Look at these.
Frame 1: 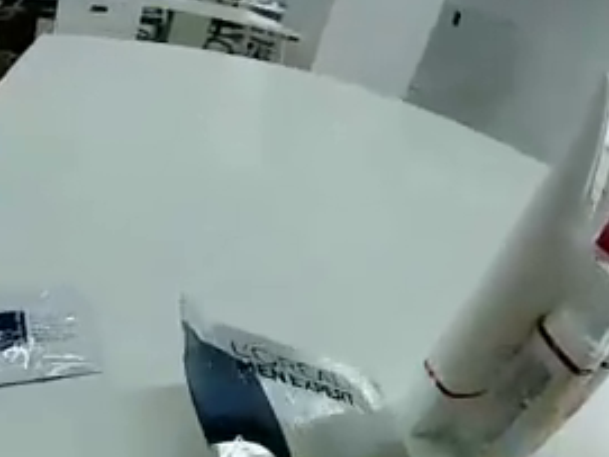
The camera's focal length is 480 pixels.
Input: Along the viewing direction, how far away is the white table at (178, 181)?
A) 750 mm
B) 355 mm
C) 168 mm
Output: B)
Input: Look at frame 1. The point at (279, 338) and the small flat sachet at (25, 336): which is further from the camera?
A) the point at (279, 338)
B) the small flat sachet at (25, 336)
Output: A)
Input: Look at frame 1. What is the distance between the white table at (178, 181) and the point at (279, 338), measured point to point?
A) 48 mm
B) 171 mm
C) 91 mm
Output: B)
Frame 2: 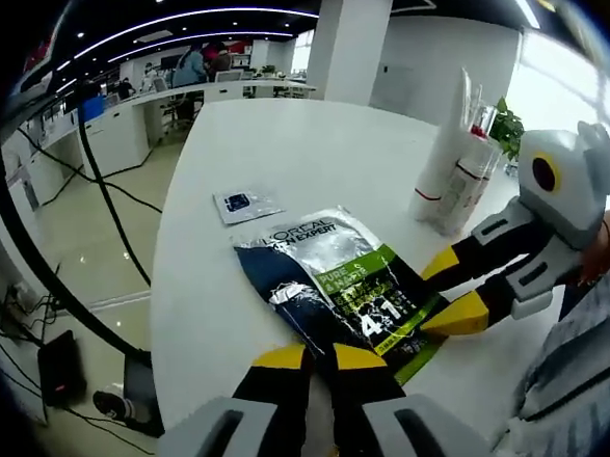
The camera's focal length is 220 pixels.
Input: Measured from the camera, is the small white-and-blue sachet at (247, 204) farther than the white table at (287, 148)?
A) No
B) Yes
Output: A)
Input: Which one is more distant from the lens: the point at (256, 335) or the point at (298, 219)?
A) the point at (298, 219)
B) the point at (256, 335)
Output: A)
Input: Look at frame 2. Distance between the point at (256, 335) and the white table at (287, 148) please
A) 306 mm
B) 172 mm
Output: A)
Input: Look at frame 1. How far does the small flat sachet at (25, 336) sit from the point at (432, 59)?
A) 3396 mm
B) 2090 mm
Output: A)
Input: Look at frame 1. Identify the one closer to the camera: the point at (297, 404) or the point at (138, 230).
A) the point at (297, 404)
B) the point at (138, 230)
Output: A)
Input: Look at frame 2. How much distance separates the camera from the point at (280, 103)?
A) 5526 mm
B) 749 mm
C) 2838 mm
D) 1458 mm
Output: B)
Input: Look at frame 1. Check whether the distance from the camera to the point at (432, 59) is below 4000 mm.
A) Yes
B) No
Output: A)
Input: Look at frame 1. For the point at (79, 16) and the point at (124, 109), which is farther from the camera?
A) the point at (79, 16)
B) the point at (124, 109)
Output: A)
